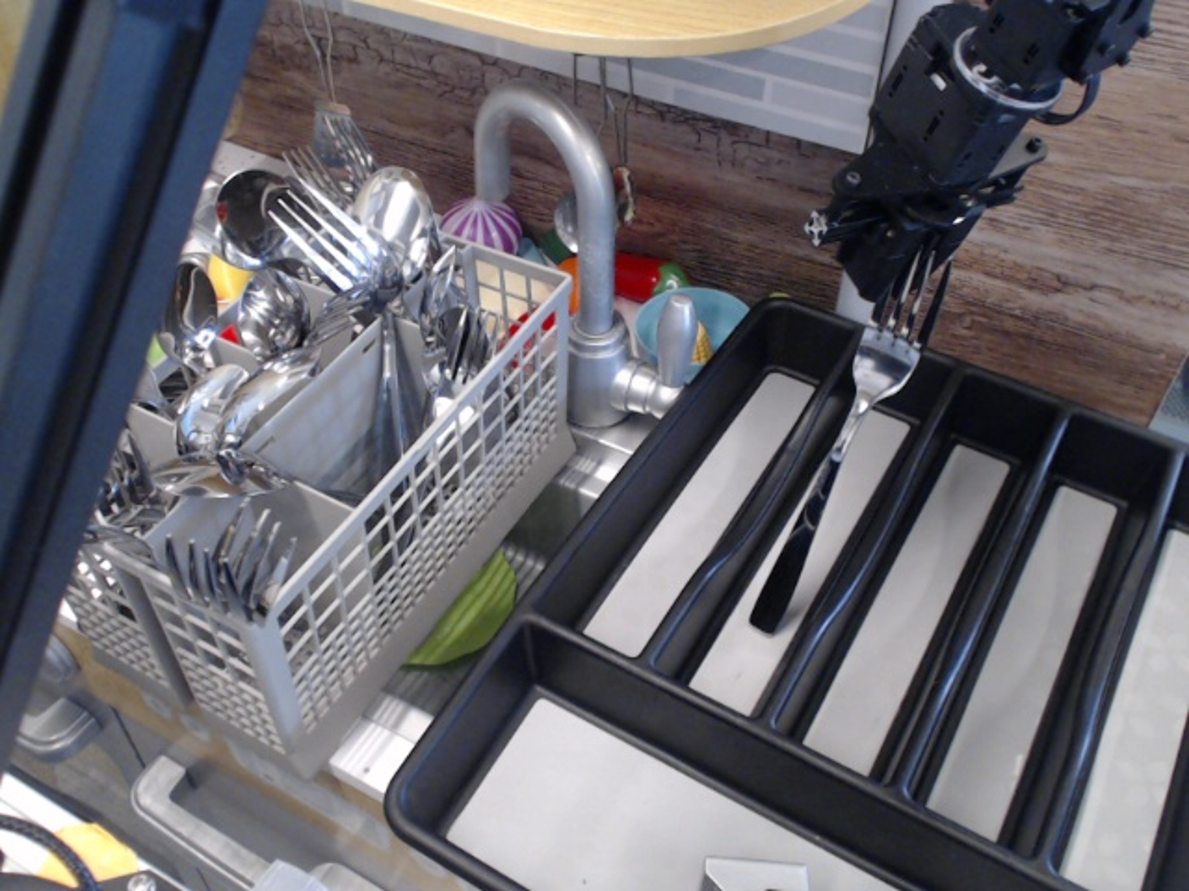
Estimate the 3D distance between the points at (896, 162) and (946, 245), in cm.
5.0
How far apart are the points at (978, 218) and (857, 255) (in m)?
0.049
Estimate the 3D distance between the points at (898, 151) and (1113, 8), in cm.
9.3
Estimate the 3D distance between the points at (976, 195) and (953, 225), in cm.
1.5
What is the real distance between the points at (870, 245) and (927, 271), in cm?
3.0
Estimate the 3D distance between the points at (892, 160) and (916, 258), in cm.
5.8
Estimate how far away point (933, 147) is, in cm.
41.0
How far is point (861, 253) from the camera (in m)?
0.461
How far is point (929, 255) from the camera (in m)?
0.456
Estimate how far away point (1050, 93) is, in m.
0.385
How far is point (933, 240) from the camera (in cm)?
45.2
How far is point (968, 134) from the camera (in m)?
0.394
